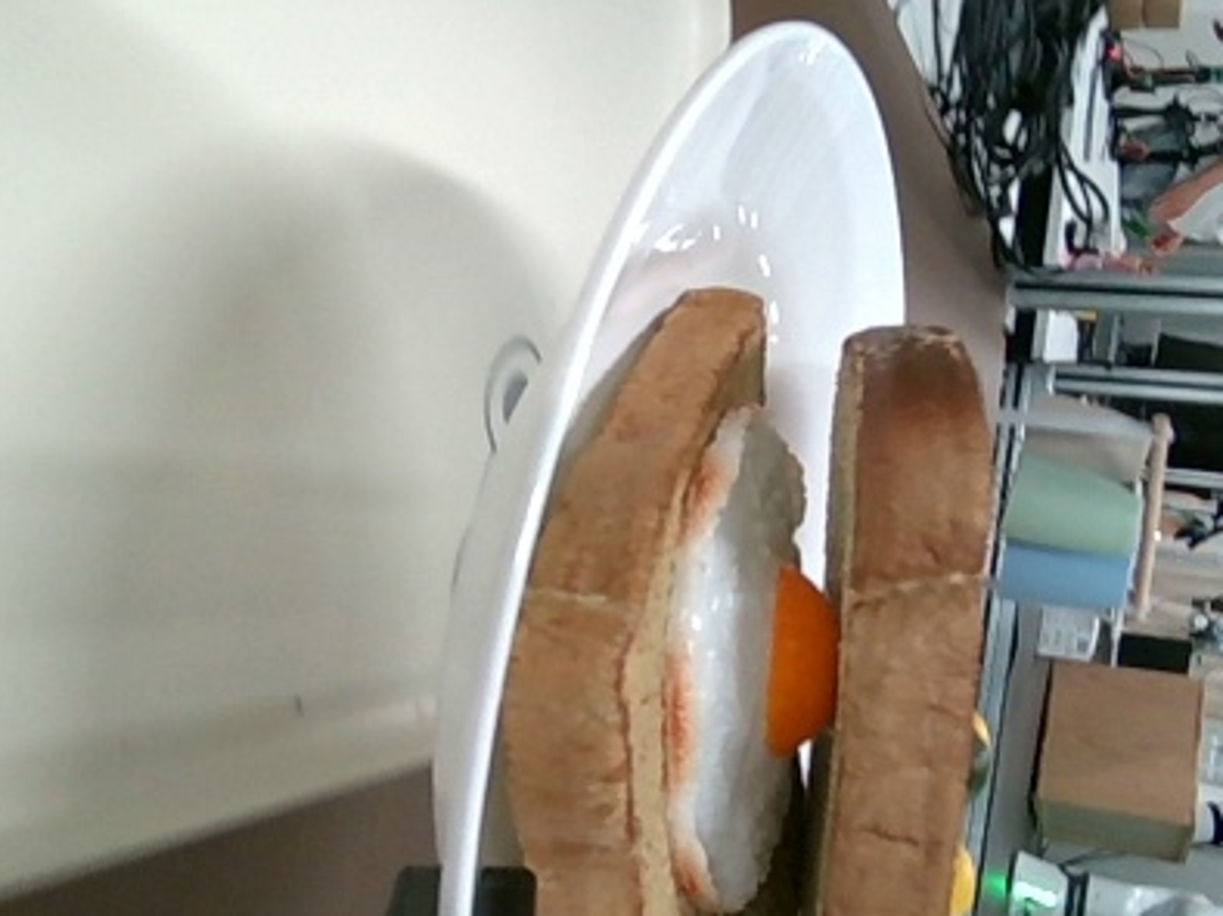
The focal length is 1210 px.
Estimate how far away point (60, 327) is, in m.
0.199
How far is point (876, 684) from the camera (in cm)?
17.9
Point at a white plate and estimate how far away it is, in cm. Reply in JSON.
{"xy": [758, 190], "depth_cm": 22.6}
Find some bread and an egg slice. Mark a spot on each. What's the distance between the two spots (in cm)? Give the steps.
Bread: pixel (911, 430), depth ≈ 18.1 cm
Egg slice: pixel (731, 746), depth ≈ 19.6 cm
Gap across the image ≈ 5.7 cm
Depth gap = 19.6 - 18.1 = 1.5 cm
Total distance = sqrt(gap across the image^2 + depth gap^2) = sqrt(5.7^2 + 1.5^2) = 5.9 cm
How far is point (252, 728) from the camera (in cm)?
25.4
